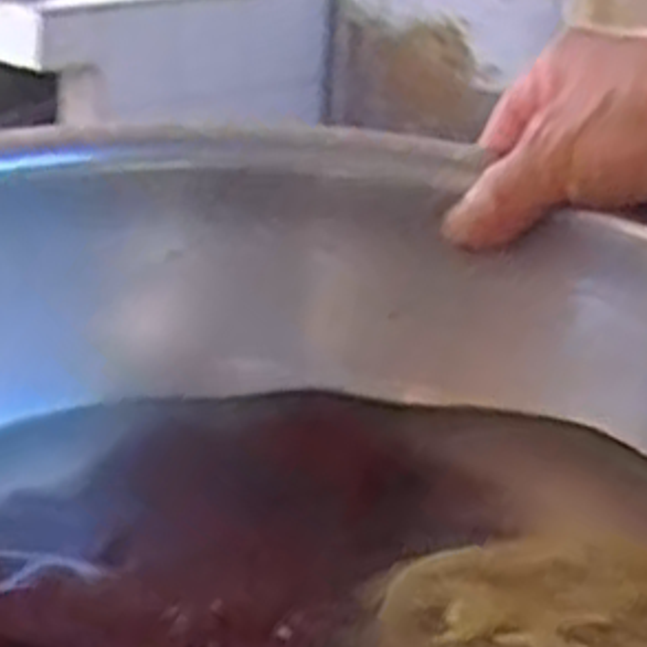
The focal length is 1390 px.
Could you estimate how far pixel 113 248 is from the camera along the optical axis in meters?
0.47

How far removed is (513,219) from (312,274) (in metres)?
0.07

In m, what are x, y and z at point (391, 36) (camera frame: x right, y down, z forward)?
(0.118, -0.503, 2.491)

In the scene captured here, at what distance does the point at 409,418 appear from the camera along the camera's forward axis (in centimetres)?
48.2

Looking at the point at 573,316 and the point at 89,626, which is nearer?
the point at 89,626

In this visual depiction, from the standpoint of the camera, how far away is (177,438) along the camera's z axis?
45.7 cm

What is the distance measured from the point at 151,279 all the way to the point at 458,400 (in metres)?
0.11

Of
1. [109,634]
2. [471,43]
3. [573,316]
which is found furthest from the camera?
[471,43]

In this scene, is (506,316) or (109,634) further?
(506,316)

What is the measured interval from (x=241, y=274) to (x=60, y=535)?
0.381ft

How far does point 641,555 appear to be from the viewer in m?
0.39

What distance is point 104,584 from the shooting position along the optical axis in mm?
359

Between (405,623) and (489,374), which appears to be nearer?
(405,623)

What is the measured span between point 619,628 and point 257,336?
17.6cm

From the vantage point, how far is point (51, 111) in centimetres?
221.0

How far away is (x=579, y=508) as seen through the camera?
0.43m

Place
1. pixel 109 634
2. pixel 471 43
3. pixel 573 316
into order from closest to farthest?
pixel 109 634, pixel 573 316, pixel 471 43

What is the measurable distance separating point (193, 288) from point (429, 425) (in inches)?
3.70

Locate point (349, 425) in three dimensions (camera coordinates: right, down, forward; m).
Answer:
(0.009, 0.035, 0.478)

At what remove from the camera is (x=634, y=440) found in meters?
0.46

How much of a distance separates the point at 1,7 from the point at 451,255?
5.570 feet

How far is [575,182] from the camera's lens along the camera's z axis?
433 millimetres

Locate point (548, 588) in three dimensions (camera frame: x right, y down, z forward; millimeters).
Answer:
(59, 70, 371)
